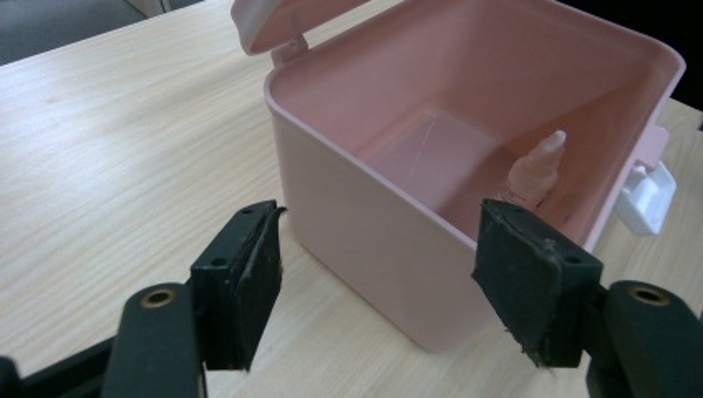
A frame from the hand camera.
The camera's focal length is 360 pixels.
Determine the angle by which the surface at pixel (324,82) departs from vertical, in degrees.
3
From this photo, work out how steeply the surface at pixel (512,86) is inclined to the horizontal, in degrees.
87
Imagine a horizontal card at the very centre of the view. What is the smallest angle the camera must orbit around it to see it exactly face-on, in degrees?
37
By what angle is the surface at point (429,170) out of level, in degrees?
2
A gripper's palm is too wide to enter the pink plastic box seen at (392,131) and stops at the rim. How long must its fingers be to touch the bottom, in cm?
13.6
